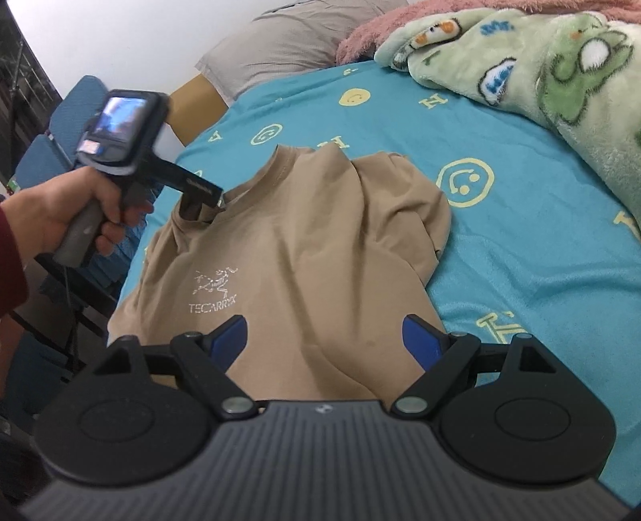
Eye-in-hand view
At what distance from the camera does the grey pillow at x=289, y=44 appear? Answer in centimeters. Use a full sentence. The range from the camera to the grey pillow at x=289, y=44 is 72 cm.
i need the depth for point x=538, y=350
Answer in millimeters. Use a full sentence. Point x=538, y=350 has a depth from the camera of 72 mm.
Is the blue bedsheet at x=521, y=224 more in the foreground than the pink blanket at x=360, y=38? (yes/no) Yes
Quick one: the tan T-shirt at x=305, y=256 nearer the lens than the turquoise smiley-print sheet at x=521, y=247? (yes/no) No
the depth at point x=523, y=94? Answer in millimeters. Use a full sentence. Point x=523, y=94 has a depth from the camera of 271 mm.
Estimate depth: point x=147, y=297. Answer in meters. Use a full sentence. Point x=147, y=297 has a depth from the camera of 0.33 m.
